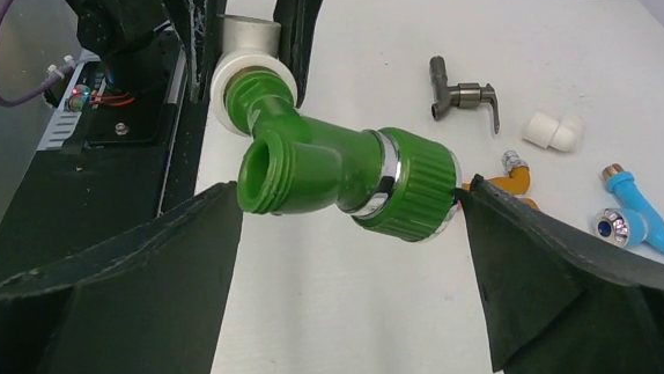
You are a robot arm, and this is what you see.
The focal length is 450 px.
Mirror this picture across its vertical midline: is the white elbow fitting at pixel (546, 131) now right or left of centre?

left

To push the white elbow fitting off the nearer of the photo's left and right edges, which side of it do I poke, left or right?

left

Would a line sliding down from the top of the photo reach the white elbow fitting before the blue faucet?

yes

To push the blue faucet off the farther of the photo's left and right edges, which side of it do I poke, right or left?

right

